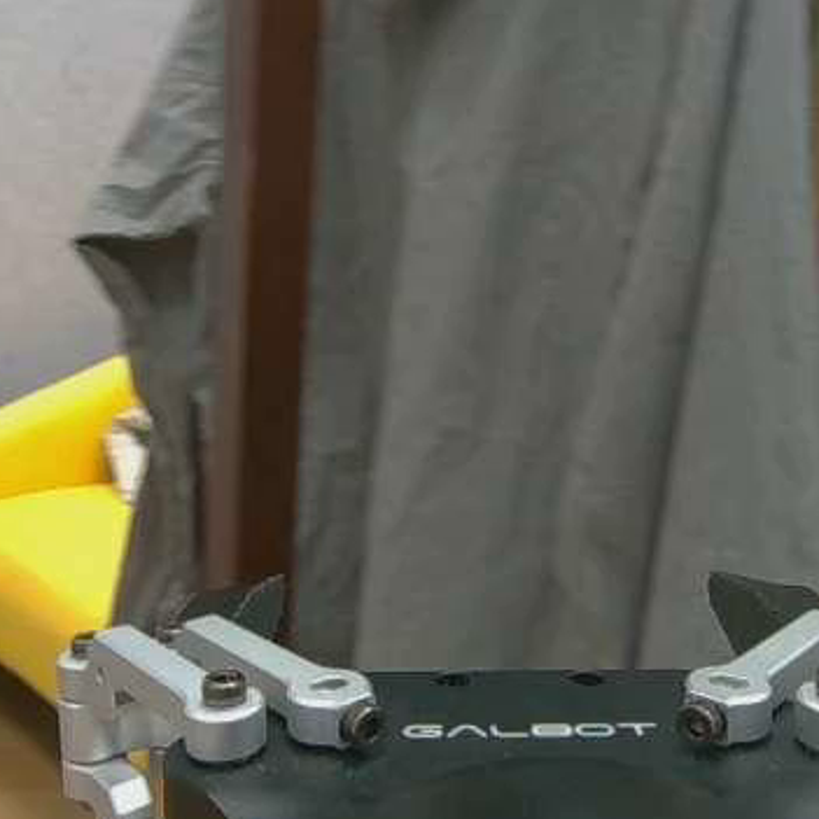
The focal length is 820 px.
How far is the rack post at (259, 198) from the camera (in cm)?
46.6
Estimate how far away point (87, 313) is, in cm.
198.0
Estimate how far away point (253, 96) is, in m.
0.44
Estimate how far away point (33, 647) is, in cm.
136.8
